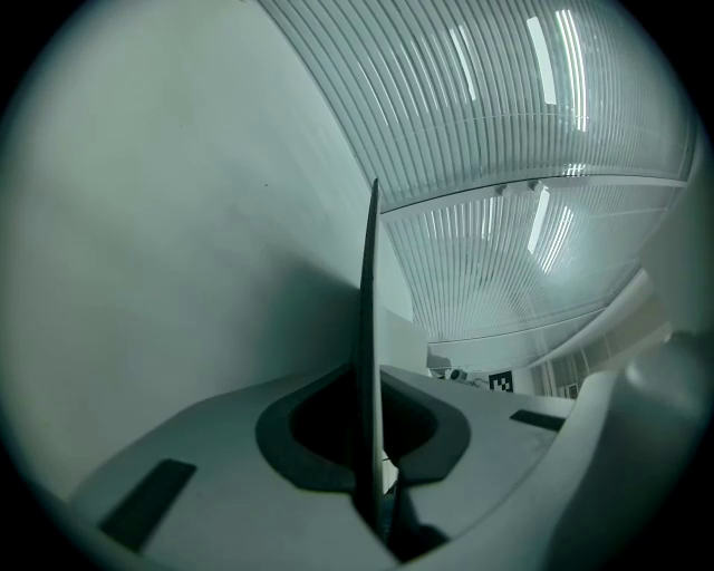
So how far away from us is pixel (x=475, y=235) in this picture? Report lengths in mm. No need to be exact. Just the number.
473
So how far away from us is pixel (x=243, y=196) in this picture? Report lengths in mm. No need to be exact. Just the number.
95
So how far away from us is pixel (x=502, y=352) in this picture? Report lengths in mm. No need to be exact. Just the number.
1525
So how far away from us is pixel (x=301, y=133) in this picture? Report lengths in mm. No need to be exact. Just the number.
159
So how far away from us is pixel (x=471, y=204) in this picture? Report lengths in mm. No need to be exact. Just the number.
396
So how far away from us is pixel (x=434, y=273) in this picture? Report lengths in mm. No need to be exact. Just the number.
645
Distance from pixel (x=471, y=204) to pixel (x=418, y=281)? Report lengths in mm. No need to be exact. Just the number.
370
